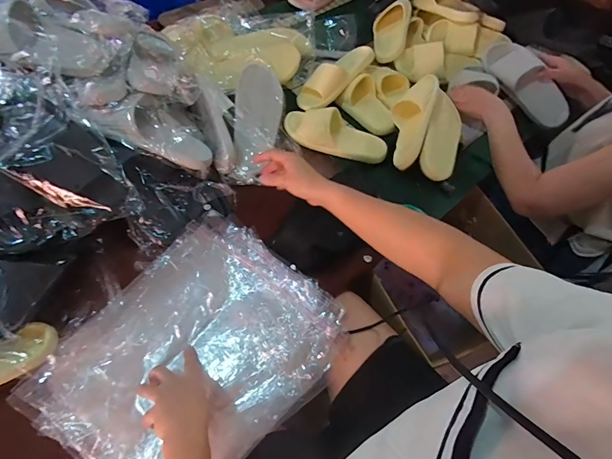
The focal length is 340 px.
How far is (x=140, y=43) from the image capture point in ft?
2.48

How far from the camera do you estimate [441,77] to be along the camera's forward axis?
992 millimetres

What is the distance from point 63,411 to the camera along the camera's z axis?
19.51 inches

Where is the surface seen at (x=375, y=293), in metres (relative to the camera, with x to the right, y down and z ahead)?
(0.149, 0.137, 0.728)

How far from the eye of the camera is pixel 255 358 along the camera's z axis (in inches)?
22.66

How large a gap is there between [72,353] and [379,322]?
20.61 inches

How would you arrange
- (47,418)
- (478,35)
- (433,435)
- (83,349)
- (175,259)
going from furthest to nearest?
(478,35)
(175,259)
(83,349)
(47,418)
(433,435)

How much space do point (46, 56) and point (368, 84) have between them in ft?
2.35

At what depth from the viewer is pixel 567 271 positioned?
89.3cm

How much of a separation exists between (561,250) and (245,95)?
0.88 meters

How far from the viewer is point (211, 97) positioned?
77.0 cm

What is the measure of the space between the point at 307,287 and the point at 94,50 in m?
0.60

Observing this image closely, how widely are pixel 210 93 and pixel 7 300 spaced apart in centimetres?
54.2

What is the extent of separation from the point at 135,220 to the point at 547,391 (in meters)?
0.65

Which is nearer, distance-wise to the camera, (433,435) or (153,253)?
(433,435)

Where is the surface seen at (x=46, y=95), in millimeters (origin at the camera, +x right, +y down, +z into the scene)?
(-468, -242, 617)

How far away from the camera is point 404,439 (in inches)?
11.40

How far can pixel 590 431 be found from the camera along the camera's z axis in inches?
7.38

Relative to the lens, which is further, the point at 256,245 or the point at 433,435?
the point at 256,245

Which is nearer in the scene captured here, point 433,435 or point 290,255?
point 433,435

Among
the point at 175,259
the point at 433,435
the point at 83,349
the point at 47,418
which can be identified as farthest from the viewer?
the point at 175,259

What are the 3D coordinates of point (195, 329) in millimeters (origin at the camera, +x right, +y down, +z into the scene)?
(-193, 175, 597)

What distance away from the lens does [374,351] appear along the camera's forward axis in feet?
1.97
